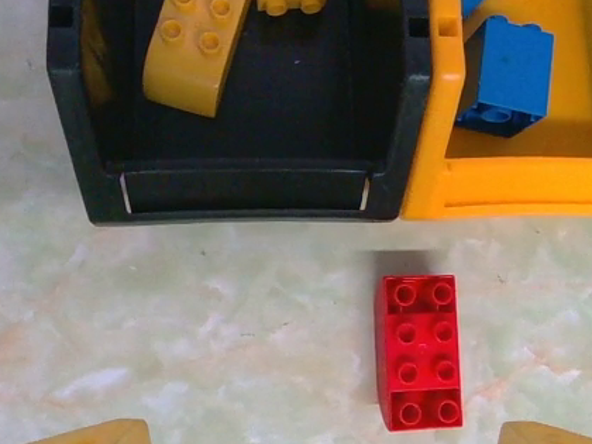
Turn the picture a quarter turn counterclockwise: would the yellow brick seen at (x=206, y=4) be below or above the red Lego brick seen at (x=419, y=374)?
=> below
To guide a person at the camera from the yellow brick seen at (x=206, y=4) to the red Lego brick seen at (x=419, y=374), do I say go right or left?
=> right
